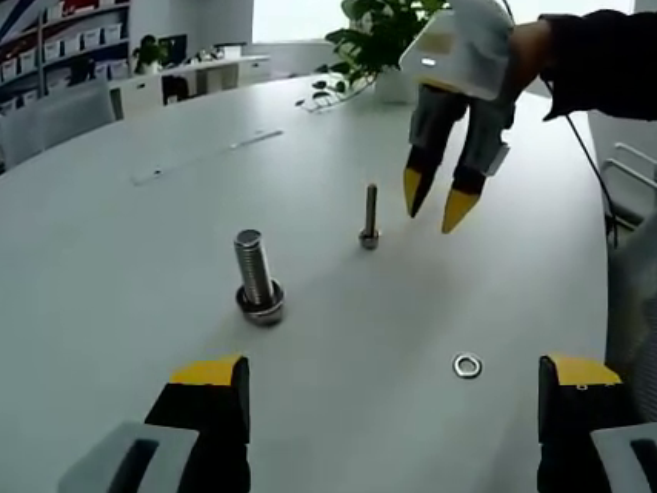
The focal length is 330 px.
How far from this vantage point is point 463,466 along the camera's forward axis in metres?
0.14

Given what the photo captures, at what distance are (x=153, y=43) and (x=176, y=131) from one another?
109.25 inches

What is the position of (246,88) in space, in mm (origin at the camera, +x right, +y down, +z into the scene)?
(-316, -559, 1060)

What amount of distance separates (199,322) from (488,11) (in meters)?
0.29

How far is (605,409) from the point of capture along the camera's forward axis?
0.06 m

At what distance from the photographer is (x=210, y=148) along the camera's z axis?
1.754 ft

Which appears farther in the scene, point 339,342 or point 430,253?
point 430,253

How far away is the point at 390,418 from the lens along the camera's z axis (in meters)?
0.17

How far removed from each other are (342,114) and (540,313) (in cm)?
64.1

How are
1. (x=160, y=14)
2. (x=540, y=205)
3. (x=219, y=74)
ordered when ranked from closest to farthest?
(x=540, y=205)
(x=219, y=74)
(x=160, y=14)

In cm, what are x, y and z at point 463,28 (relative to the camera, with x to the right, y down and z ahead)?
(7.9, -13.5, 15.5)

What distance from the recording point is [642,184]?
0.88m

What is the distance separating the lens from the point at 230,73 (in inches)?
104.84

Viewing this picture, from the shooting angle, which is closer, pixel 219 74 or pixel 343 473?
pixel 343 473

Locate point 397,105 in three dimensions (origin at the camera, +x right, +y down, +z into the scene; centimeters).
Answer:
(18.3, -38.8, 82.2)

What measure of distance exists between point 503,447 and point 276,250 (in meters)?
0.24

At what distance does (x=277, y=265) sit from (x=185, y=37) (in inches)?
151.44

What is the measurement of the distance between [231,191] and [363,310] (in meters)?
0.25

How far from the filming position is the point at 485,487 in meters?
0.12

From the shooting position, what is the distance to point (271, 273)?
0.898 feet

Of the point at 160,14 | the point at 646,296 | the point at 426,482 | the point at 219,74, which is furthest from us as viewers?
the point at 160,14

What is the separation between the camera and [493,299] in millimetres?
239

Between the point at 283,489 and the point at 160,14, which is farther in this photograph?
the point at 160,14
